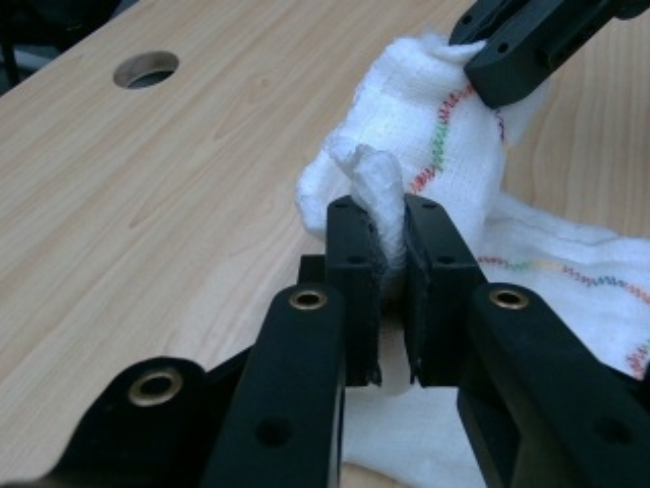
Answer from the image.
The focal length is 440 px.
Is the surface at (x=66, y=236) farther from the camera than the cloth @ (x=429, y=131), or is it the other way around?
The surface at (x=66, y=236)
Estimate the distance from the camera to the surface at (x=376, y=247). In meters, please.
0.097 m
Is the surface at (x=218, y=415) nearer to the point the photo was taken from than the surface at (x=583, y=320)?
Yes
What's the depth of the surface at (x=5, y=271) in this frame, in meters?
0.236 m
Estimate depth: the surface at (x=114, y=216). In meters, please.
0.250 m
In three-dimensional space, how far apart are the surface at (x=218, y=415) and the cloth @ (x=429, y=131), in meters?
0.102 m
What is the depth value of the surface at (x=407, y=458), in meters?
0.157 m
